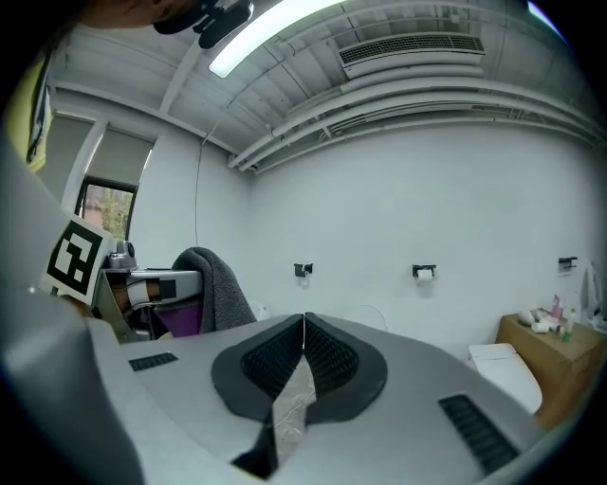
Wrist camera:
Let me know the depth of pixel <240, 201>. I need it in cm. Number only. 203.1
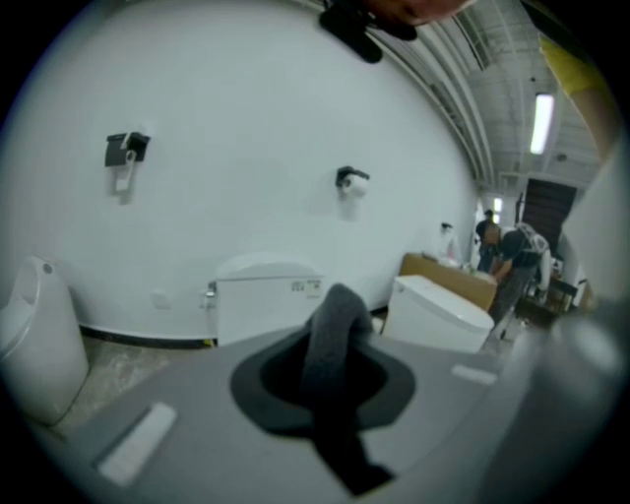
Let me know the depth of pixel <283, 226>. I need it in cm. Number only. 70.9
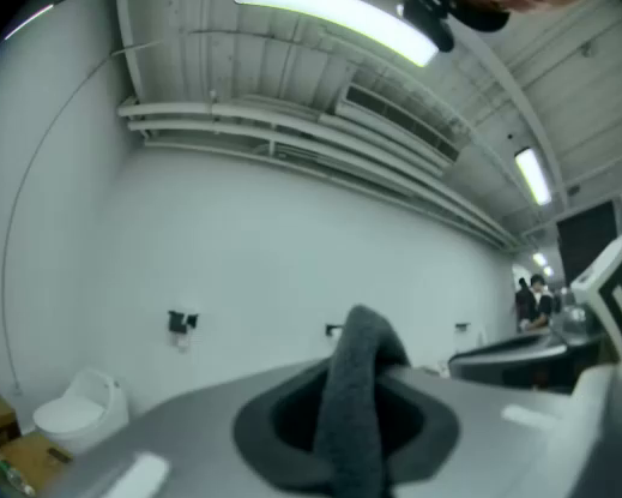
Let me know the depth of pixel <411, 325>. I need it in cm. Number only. 151.0
